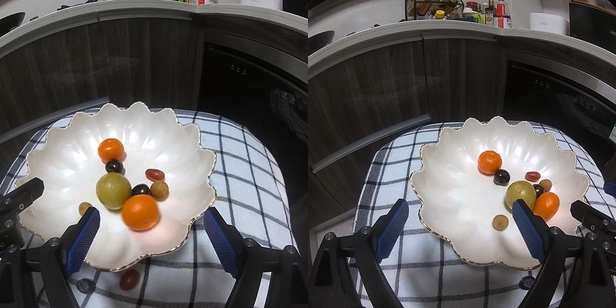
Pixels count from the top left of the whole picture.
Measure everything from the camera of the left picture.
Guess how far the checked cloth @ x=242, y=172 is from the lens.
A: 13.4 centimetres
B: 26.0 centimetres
B: 26.0 centimetres
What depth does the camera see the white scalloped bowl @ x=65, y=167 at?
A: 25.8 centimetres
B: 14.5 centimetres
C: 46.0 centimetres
A: 25.8 centimetres
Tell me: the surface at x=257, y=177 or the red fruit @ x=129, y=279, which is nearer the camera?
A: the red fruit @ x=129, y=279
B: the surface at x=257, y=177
A: the red fruit @ x=129, y=279
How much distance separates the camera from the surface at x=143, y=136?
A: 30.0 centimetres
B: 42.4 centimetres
A: 30.0 centimetres
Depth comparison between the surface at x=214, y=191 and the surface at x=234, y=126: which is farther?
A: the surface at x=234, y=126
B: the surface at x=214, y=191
A: the surface at x=234, y=126
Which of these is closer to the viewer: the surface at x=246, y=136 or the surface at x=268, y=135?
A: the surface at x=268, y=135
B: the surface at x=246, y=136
B: the surface at x=246, y=136
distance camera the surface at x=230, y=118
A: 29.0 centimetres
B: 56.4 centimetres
B: 56.4 centimetres
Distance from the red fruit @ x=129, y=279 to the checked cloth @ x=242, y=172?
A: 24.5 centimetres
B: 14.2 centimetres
A: 24.5 centimetres
